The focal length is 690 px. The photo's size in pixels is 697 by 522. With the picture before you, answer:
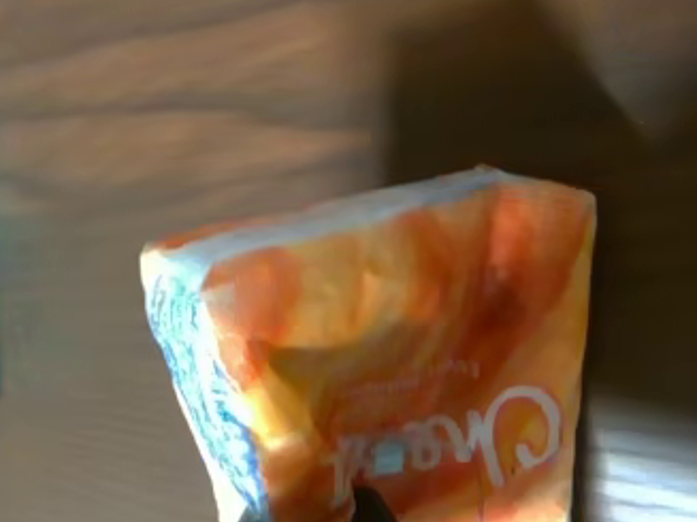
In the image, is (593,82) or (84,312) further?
(84,312)

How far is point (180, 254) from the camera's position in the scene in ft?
0.267

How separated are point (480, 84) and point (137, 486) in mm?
140

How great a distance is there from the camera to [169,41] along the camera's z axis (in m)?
0.135

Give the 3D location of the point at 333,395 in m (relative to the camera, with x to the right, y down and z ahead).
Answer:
(-0.002, 0.016, 0.082)

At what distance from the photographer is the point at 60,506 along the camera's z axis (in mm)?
212

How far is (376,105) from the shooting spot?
112 mm

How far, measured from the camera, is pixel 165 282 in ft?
0.267

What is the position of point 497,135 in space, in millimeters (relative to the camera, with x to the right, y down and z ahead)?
(21, -18, 101)

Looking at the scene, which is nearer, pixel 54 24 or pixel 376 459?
pixel 376 459

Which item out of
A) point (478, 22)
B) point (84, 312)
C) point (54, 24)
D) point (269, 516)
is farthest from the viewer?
point (84, 312)

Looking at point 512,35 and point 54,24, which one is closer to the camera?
point 512,35

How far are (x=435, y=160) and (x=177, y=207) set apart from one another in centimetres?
6.2

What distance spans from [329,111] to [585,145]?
42 mm

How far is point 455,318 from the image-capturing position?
0.299 feet

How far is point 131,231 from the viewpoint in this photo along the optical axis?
0.156 meters

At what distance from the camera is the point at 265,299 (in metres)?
0.076

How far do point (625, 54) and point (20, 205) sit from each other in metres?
0.155

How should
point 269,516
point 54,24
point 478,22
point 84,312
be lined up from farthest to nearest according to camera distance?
point 84,312 → point 54,24 → point 478,22 → point 269,516

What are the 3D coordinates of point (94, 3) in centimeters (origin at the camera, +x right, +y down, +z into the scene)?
(-5.4, -5.5, 14.5)

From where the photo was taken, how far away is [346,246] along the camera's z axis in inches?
3.17

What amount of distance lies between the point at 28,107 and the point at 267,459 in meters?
0.131

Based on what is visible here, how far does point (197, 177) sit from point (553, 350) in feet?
0.255
